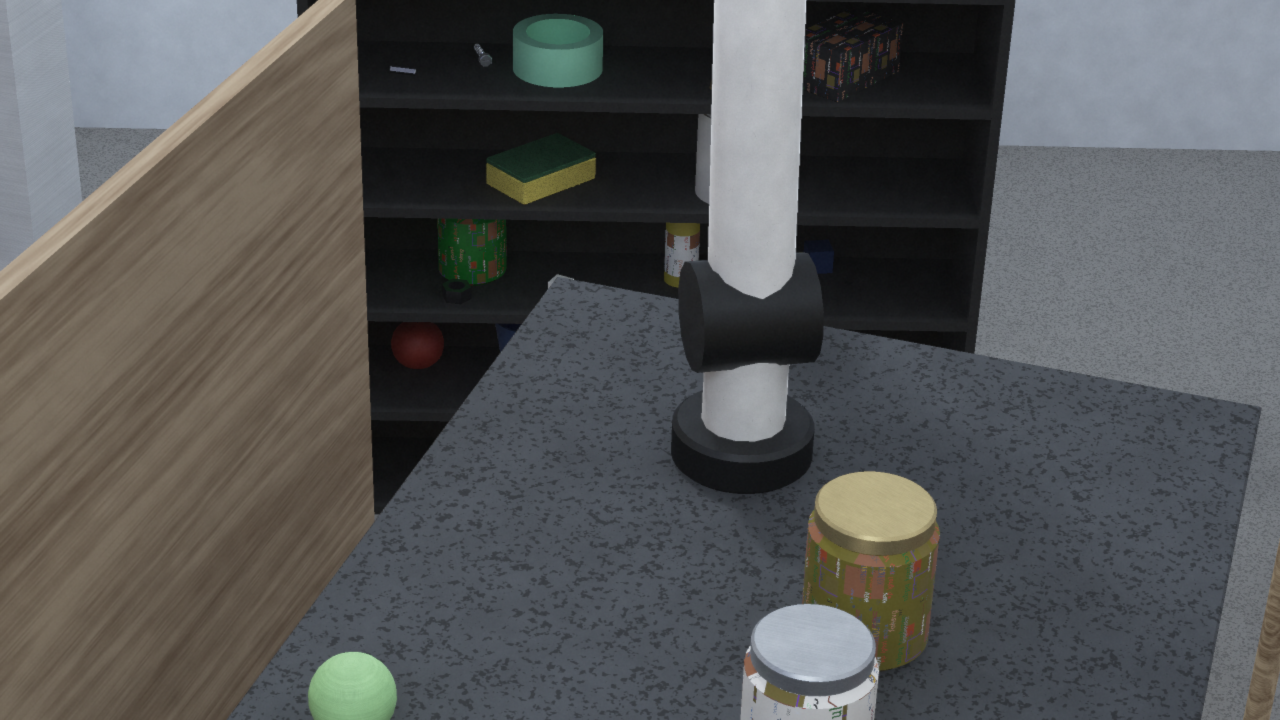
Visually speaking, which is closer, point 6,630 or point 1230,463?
point 6,630

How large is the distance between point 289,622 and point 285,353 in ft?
0.882

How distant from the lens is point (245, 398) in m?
1.948

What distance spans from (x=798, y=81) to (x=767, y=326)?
182mm

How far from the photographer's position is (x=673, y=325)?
200.5cm

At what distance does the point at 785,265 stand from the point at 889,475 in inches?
7.70

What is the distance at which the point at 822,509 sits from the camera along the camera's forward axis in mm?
1580

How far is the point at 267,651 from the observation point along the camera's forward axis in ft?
6.865

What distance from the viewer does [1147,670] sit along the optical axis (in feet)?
5.323

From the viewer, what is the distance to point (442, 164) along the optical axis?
294.6cm

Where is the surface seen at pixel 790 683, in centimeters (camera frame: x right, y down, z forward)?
(9.0, 19.3, 142.5)

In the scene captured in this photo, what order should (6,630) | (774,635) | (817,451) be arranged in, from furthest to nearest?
(817,451), (6,630), (774,635)

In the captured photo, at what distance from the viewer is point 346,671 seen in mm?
1510

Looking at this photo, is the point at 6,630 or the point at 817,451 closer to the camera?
the point at 6,630

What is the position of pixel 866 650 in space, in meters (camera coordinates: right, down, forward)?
(0.137, 0.176, 1.444)

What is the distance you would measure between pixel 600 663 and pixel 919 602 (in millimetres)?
219

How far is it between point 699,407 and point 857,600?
0.298m

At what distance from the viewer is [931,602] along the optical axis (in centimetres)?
161.3

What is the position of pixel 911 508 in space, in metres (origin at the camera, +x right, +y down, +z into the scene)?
(0.180, 0.099, 1.584)

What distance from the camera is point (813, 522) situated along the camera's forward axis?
1.596 metres

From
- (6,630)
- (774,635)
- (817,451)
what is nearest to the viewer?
(774,635)

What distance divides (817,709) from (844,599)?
0.538ft

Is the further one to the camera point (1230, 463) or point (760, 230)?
point (1230, 463)
